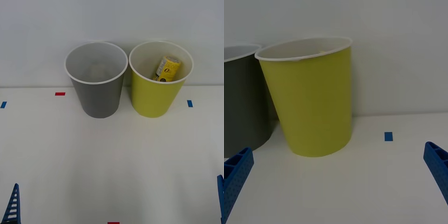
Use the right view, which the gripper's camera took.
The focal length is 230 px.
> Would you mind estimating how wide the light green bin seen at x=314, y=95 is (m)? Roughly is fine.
0.17 m
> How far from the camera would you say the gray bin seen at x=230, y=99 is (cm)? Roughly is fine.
47 cm
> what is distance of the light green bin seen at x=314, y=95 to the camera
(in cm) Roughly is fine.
44 cm
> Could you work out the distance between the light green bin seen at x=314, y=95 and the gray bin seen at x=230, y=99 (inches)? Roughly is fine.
7 in
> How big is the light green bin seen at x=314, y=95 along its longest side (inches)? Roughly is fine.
11 in
